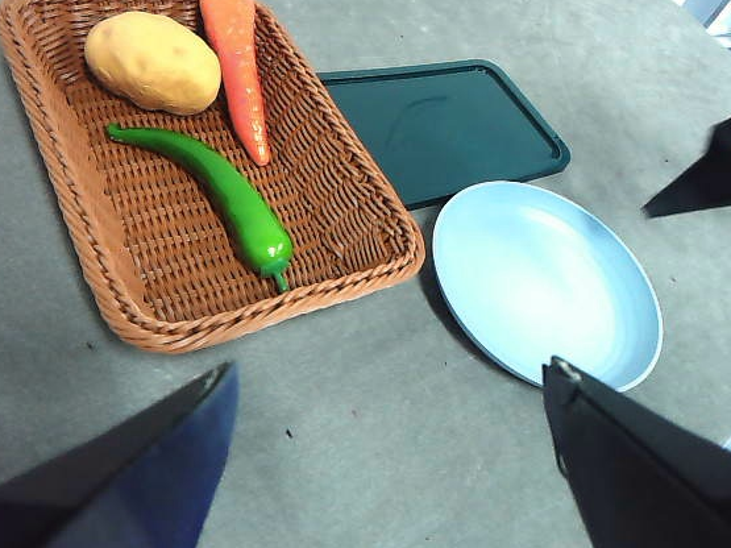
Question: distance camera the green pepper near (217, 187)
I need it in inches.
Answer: 15.9 inches

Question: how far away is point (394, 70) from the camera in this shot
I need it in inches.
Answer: 23.3 inches

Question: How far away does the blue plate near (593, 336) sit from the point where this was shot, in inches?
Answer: 18.6 inches

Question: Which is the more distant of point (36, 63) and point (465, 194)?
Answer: Point (465, 194)

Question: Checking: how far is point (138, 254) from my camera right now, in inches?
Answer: 15.2 inches

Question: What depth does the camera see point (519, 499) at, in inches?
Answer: 14.8 inches

